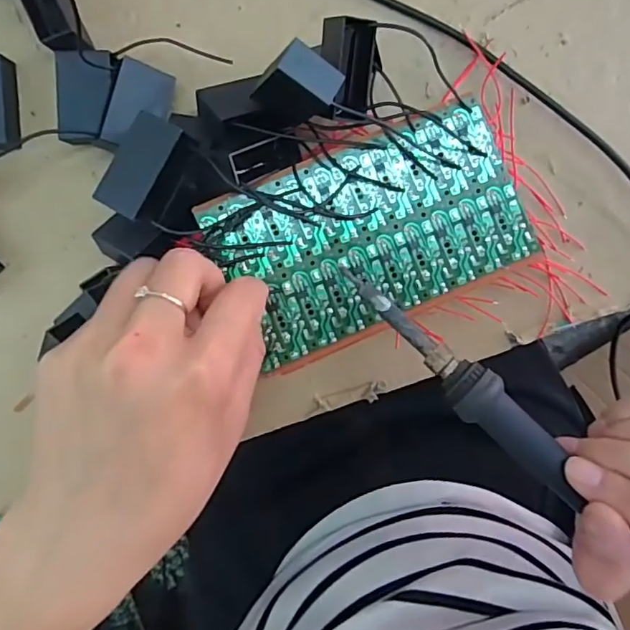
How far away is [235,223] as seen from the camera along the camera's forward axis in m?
0.275

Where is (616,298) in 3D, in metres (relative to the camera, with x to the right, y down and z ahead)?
(0.186, -0.012, 0.311)

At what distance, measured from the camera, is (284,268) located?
27.8 centimetres

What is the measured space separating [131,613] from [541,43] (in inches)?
31.89

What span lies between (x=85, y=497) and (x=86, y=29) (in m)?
0.244

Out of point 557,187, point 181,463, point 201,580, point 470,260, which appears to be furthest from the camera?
point 201,580

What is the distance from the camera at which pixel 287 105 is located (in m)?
0.258

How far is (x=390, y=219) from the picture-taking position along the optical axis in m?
0.273

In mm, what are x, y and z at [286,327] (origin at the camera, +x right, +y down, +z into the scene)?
(-14, 4, 282)

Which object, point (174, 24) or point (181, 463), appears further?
point (174, 24)

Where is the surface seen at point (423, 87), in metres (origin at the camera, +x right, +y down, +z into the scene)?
(0.065, -0.137, 0.295)

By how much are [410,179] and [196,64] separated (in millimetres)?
140

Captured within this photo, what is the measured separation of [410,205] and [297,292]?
74mm

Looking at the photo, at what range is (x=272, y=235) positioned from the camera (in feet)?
0.904

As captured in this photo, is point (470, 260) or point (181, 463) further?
point (470, 260)

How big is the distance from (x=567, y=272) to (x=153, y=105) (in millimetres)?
253

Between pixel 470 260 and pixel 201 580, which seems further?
pixel 201 580

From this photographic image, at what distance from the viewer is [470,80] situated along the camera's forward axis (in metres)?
0.289

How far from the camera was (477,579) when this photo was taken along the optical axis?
0.331m

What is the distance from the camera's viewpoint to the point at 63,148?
30.2cm

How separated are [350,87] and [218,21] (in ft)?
0.347

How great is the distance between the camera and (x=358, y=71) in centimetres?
24.2

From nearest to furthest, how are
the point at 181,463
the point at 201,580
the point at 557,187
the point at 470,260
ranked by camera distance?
the point at 181,463, the point at 470,260, the point at 557,187, the point at 201,580
